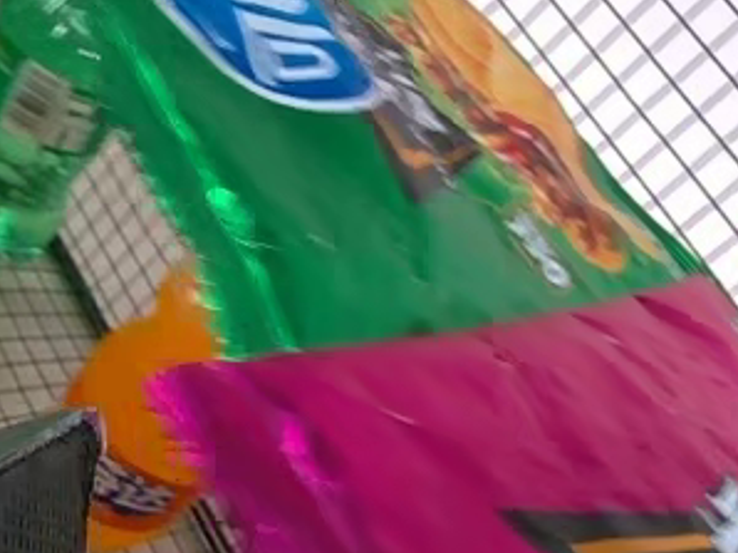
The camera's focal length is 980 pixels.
[request] I want to know how far point column 300, row 266 is from the camera.
[reply] 11.5cm
[request] what depth is point column 711, row 487 at
[reply] 14.0cm
[request] Which is farther from the spot the photo was taken from, point column 352, row 224 or point column 598, row 83?
[reply] point column 598, row 83
[request] In this picture, how far from the camera is point column 575, row 331?
[reply] 15.4cm
[request] What is the depth value of point column 459, row 445?
[reply] 10.6cm
[request] What's the range from the camera to point column 570, row 469?
[reply] 11.9cm
